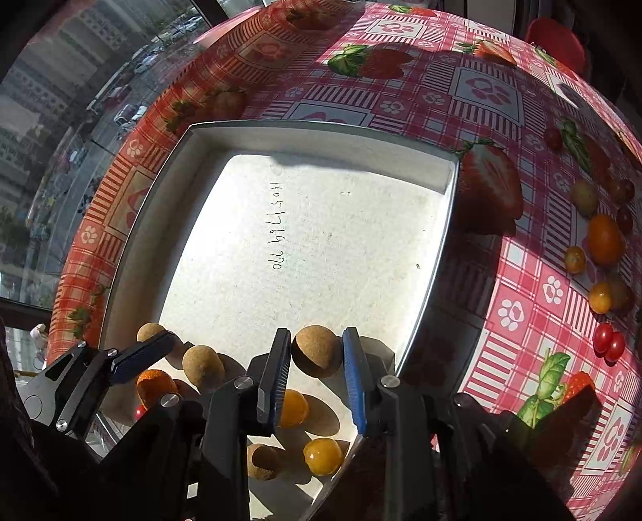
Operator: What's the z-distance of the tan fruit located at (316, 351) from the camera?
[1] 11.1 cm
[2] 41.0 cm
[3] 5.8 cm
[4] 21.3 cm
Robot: 1
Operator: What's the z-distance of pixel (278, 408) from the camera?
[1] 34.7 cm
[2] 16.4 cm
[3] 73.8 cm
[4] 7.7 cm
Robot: 4
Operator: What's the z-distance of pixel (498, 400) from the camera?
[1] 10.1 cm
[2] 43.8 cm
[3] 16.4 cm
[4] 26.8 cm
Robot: 1
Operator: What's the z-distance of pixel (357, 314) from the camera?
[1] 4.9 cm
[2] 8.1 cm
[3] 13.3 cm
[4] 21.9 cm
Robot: 3
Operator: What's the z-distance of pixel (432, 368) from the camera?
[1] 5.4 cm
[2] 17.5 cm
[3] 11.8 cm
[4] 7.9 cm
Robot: 3
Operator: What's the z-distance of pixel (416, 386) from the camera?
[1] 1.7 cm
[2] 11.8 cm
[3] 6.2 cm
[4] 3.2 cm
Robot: 2
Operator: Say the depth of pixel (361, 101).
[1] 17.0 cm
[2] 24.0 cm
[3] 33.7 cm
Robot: 1
